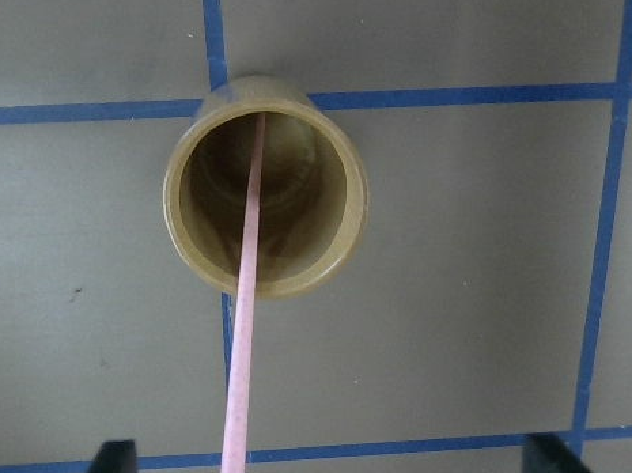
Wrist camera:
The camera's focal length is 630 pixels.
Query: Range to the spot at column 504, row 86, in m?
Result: 0.370
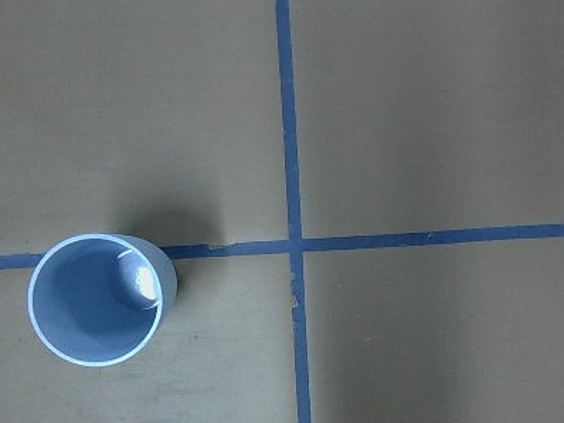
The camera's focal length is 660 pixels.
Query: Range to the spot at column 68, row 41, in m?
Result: 0.495
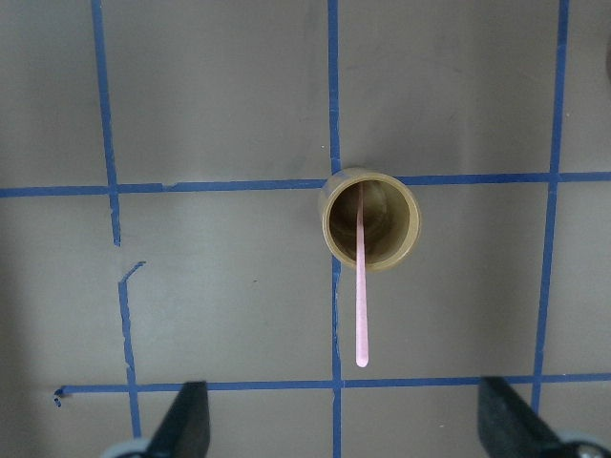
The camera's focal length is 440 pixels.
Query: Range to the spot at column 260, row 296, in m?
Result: 0.507
